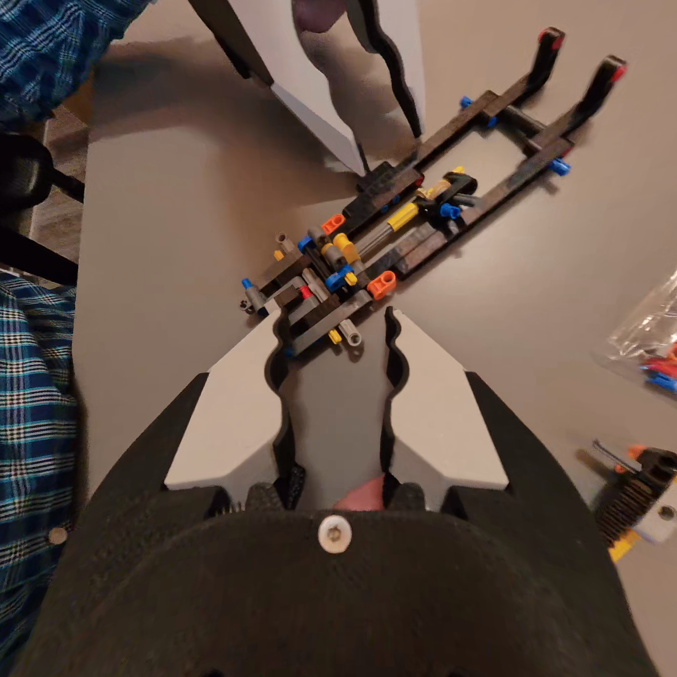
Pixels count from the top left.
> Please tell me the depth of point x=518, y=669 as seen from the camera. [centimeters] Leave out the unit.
3.7
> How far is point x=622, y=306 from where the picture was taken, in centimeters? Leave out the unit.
12.8
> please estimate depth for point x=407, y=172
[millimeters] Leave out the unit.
158
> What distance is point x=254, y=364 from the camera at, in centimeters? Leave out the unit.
9.4
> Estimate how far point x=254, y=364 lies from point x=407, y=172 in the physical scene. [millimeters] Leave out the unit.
136
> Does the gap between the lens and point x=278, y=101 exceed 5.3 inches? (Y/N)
Y
